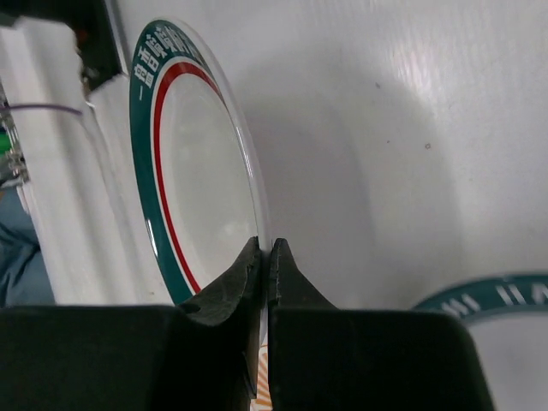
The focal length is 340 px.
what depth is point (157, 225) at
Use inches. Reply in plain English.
Roughly 11 in.

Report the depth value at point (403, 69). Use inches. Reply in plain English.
The depth is 7 in.

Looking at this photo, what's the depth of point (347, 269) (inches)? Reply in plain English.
Close to 9 in.

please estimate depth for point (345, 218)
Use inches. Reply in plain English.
9 in.

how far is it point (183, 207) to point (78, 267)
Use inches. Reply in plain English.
About 20 in apart.

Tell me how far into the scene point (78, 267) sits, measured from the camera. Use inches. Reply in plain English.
Maybe 25 in.

